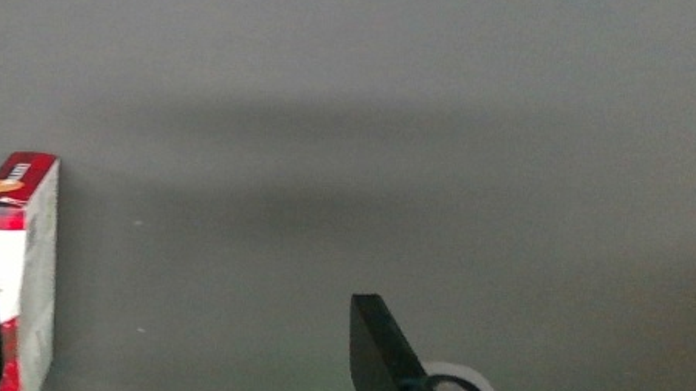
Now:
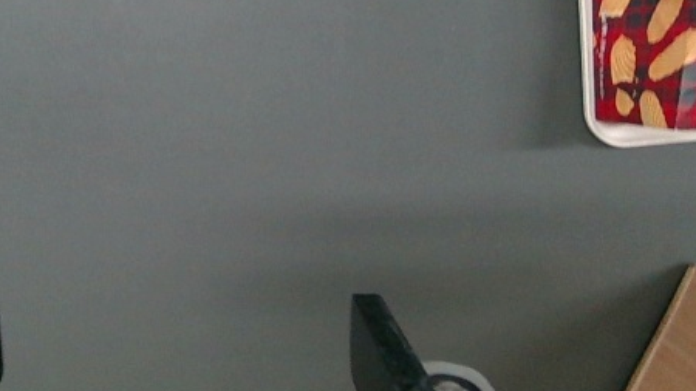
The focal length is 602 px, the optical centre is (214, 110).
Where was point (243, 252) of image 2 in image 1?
[468, 134]
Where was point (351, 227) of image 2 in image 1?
[596, 115]
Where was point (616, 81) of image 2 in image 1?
out of view
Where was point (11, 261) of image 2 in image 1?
[197, 128]
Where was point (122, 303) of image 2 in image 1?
[321, 182]
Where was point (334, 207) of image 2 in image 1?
[582, 91]
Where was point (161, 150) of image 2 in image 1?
[395, 10]
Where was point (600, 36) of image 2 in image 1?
out of view
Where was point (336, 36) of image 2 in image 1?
out of view
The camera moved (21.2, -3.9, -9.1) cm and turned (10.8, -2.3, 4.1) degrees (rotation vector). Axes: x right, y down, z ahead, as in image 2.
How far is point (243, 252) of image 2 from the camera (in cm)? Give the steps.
In image 1: (468, 134)
Lens distortion: small
Corrected for the turn = (468, 134) rotated by (-10.8, 2.3, -4.1) degrees = (509, 231)
Disparity in x = 509 - 243 = 266 px
Pixels from centre = 509 - 214 = 295 px
Depth = (focal length * move right - pixels from centre * move ahead) / disparity = (602 * 21.2 - 295 * (-9.1)) / 266 = (12762.4 - (-2684.5)) / 266 = 15446.9 / 266 = 58.1 cm
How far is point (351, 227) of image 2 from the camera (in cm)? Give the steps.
In image 1: (596, 115)
Lens distortion: small
Corrected for the turn = (596, 115) rotated by (-10.8, 2.3, -4.1) degrees = (641, 202)
Disparity in x = 641 - 351 = 290 px
Pixels from centre = 641 - 214 = 427 px
Depth = (focal length * move right - pixels from centre * move ahead) / disparity = (602 * 21.2 - 427 * (-9.1)) / 290 = (12762.4 - (-3885.7)) / 290 = 16648.1 / 290 = 57.4 cm
